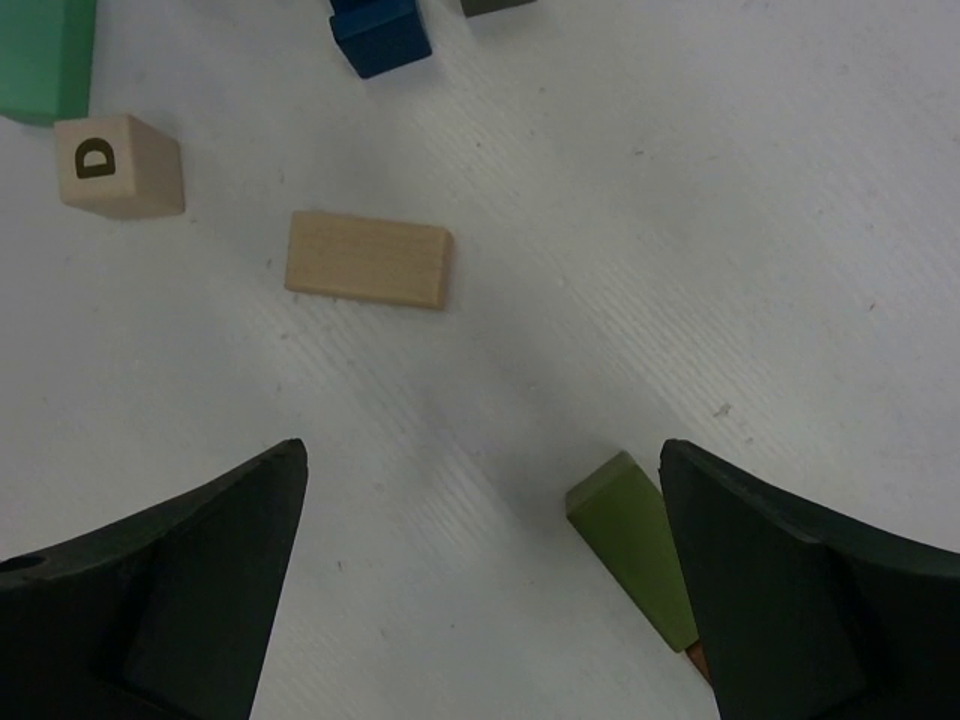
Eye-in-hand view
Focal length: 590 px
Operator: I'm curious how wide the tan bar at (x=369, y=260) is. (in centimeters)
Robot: 3.0 cm
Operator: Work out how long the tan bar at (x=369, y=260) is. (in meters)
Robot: 0.060 m
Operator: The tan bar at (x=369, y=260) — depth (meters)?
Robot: 0.213 m
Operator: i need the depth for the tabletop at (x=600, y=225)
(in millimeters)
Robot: 217 mm
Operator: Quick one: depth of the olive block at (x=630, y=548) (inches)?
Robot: 7.5 in
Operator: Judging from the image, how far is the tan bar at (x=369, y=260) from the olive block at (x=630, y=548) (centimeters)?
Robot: 13.4 cm
